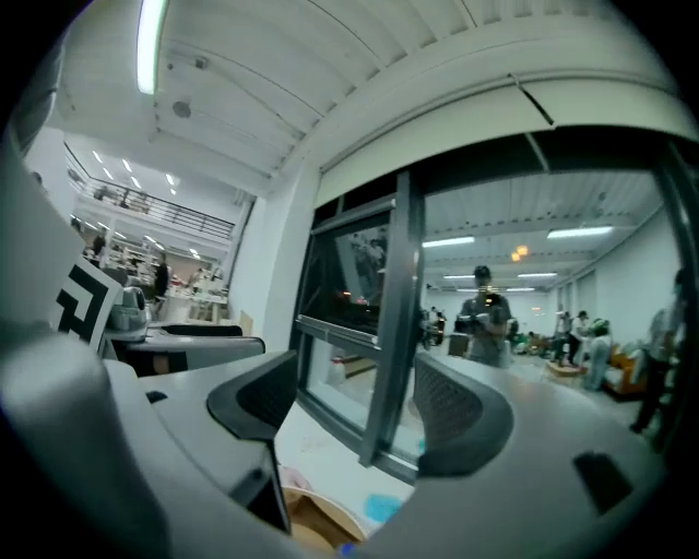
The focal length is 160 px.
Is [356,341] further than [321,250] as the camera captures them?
No

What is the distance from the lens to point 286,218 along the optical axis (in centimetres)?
126.5

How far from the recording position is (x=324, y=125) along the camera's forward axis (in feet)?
3.675

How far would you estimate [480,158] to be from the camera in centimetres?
74.5

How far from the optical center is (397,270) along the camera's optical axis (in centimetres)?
74.5

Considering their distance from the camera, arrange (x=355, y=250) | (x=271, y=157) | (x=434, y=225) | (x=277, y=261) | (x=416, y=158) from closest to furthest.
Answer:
(x=416, y=158), (x=355, y=250), (x=277, y=261), (x=271, y=157), (x=434, y=225)

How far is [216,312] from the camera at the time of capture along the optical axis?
5.703ft

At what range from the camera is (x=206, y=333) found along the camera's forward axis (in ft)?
0.488

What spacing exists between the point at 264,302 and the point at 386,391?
1.026m

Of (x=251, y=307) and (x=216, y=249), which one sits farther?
(x=216, y=249)

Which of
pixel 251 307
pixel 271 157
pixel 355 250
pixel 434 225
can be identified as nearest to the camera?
pixel 355 250

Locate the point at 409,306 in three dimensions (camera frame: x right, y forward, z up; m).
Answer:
(0.256, 0.745, -0.148)

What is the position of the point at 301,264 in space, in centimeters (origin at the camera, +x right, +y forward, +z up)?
(-44.9, 136.1, 8.8)

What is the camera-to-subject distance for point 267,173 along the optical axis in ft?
6.437

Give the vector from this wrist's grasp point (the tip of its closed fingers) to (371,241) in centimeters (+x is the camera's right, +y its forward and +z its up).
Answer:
(11.0, 86.1, 25.2)

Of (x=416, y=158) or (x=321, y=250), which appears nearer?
(x=416, y=158)

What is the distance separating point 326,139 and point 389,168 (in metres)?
0.763

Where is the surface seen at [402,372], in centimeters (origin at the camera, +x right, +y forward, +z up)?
(23.5, 72.2, -48.2)

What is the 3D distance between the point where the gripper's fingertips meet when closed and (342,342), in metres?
0.877

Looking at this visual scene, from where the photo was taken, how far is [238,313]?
5.890 feet

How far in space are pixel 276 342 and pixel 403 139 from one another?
1708 millimetres

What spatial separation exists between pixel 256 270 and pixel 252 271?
141 millimetres

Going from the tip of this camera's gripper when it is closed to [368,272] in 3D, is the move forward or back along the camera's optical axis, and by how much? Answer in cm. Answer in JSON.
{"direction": "forward", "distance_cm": 83.0}

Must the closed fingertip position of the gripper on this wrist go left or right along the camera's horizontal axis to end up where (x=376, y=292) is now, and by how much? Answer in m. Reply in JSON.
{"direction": "right", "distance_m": 0.123}

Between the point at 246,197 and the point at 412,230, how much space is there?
7.036 metres

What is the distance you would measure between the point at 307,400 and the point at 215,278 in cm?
597.7

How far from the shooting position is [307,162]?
1389 mm
